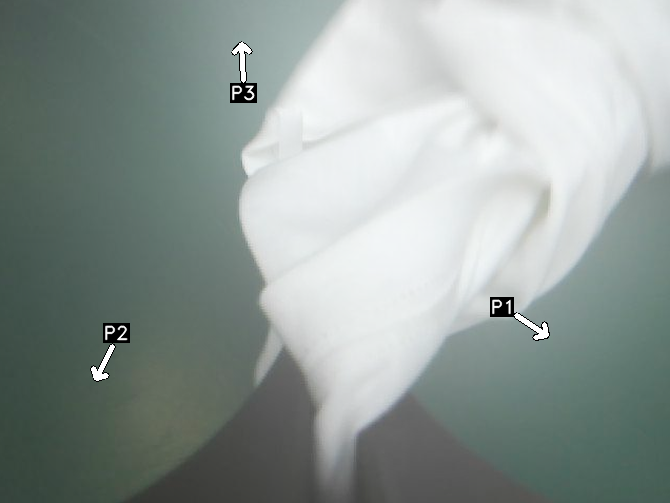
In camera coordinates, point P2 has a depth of 0.263 m.
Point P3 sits 0.235 m from the camera.
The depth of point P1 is 0.252 m.
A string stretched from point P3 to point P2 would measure 0.177 m.
